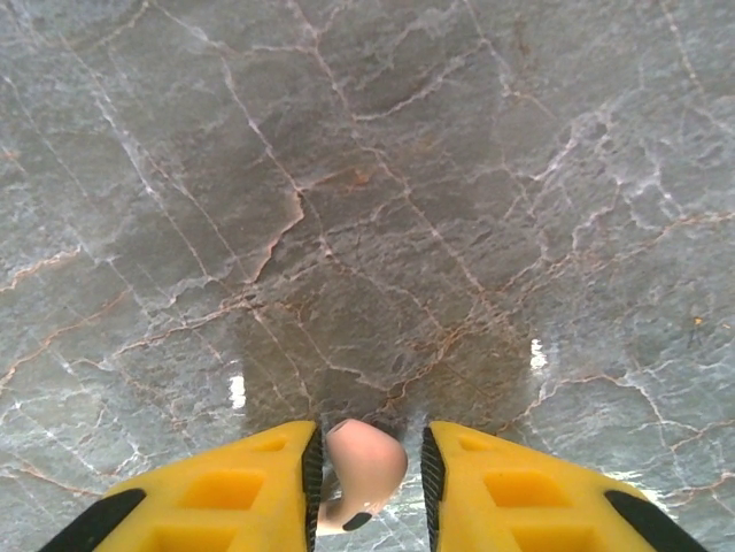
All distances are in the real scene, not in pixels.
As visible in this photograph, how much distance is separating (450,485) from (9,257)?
88 millimetres

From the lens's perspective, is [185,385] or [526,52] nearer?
[526,52]

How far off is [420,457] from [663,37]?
85mm

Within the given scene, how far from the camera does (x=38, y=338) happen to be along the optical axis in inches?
3.47

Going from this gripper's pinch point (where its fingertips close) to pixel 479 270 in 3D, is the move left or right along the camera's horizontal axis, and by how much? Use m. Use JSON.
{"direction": "right", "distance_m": 0.018}

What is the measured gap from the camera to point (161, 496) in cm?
6.2

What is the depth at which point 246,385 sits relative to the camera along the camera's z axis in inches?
3.53

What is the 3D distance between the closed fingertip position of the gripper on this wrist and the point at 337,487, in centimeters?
1.7

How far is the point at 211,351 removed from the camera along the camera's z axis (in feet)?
0.286

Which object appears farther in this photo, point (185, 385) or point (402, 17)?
point (185, 385)

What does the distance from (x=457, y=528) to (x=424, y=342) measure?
31mm

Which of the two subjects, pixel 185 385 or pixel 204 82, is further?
pixel 185 385

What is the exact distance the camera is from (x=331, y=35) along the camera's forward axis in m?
0.067

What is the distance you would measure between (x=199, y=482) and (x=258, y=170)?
0.164ft

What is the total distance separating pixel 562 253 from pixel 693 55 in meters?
0.034

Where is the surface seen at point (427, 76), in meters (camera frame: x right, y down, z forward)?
(0.008, -0.030, 0.068)

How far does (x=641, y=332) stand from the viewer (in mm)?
81

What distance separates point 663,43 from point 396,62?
0.039 metres

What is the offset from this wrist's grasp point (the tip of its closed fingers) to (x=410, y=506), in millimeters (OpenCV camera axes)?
(8, 17, 5)

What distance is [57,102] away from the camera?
7.2cm

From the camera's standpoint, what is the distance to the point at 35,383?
92 mm

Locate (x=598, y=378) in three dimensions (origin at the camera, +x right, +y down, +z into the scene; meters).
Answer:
(0.043, 0.020, 0.085)

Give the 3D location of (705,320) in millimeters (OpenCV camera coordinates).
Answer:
(60, 9, 80)

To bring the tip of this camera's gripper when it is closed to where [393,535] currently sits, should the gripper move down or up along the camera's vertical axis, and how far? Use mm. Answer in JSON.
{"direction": "down", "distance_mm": 25}

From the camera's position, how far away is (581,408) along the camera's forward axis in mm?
88
